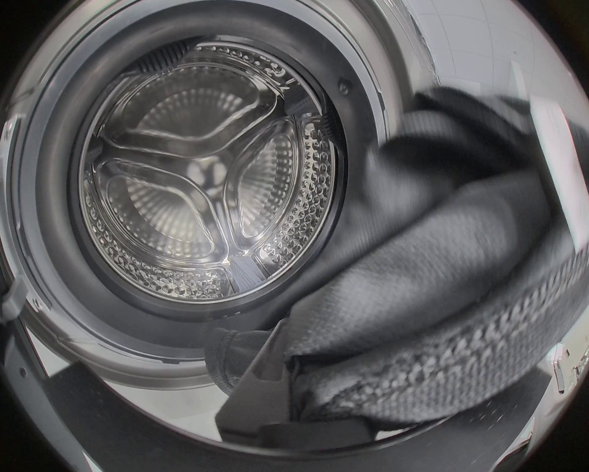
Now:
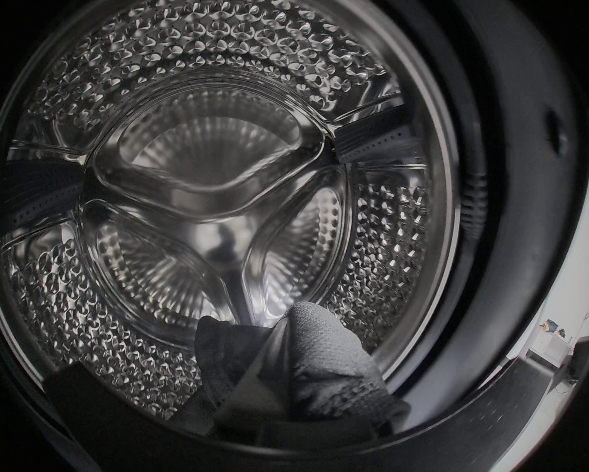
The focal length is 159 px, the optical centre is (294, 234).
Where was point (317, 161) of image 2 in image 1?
[271, 115]
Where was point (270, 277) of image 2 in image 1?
[241, 200]
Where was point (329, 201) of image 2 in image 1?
[282, 143]
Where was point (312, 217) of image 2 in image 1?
[270, 155]
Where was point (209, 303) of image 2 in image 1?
[199, 226]
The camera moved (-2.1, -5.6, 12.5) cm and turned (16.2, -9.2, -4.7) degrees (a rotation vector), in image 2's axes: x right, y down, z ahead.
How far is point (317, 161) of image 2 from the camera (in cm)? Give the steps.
In image 1: (271, 115)
Lens distortion: too large to triangulate
Depth ≈ 27.4 cm
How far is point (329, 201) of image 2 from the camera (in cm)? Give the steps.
In image 1: (282, 143)
Lens distortion: too large to triangulate
Depth ≈ 31.3 cm
